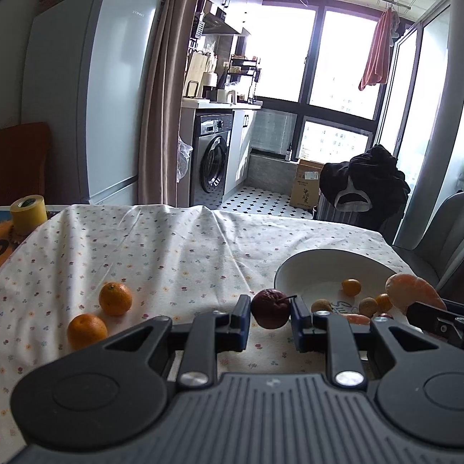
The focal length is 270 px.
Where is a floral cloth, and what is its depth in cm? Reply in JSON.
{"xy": [161, 257], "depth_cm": 35.5}
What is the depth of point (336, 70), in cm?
227.1
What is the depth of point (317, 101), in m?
2.488
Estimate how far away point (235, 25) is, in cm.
165.4
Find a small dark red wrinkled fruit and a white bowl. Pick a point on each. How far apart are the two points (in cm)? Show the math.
Small dark red wrinkled fruit: at (270, 309), depth ≈ 14.2 cm
White bowl: at (321, 261), depth ≈ 38.3 cm
Offset in the image plane ≈ 7.4 cm
Depth offset = 38.3 - 14.2 = 24.1 cm
Total distance = sqrt(offset in the image plane^2 + depth offset^2) = sqrt(7.4^2 + 24.1^2) = 25.2 cm
